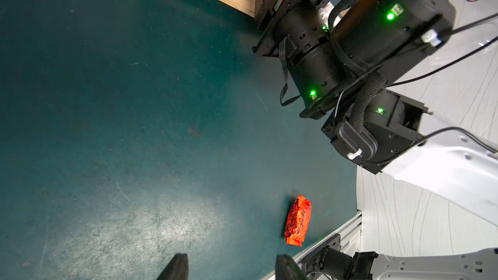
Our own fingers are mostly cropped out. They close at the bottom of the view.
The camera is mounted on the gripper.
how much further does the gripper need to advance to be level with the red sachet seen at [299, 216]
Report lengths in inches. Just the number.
8.9

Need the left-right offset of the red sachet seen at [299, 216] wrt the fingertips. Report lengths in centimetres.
13.6 to the right

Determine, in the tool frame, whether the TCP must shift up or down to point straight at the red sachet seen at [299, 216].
down

